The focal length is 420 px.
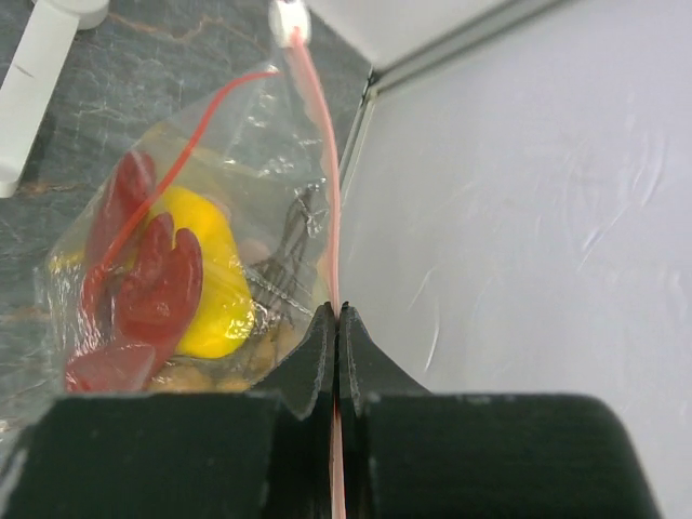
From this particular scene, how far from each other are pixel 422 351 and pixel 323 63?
37.3cm

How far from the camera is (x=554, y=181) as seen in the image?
1.153 ft

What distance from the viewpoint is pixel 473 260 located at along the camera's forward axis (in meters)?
0.382

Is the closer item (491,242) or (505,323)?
(505,323)

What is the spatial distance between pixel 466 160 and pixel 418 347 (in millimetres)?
197

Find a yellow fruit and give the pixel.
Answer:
(211, 281)

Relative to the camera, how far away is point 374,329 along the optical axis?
1.440 ft

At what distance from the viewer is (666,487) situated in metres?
0.228

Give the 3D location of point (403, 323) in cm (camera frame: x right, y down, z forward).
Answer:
(5.9, 6.1, 41.4)

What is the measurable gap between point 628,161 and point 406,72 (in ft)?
1.089

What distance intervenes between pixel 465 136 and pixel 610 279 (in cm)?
22.1

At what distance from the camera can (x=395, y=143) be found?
1.761 ft

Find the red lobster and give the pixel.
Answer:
(135,287)

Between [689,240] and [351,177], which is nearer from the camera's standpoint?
[689,240]

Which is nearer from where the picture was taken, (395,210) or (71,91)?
(71,91)

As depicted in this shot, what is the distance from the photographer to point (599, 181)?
0.322 m

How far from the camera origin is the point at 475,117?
1.468ft

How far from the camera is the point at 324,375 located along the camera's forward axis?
89 millimetres

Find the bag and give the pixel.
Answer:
[173, 271]

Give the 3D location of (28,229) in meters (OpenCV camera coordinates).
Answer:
(-0.251, -0.025, 0.333)
